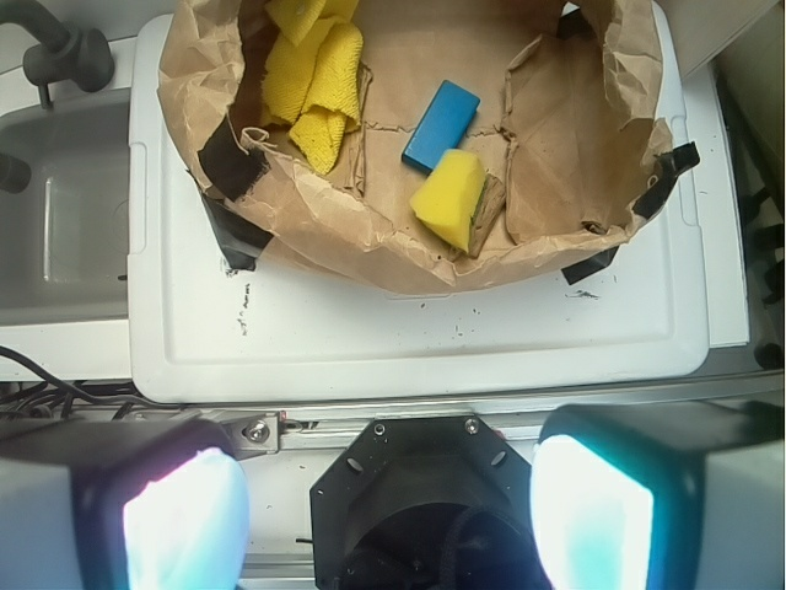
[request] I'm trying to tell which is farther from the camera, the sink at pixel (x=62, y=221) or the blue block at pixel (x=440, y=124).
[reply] The sink
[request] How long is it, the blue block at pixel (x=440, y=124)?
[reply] About 0.064 m
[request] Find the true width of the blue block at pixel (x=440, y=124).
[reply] About 0.030 m
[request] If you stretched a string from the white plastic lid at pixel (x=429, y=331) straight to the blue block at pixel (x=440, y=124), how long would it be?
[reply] About 0.140 m
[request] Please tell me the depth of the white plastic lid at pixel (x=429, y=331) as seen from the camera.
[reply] About 0.279 m
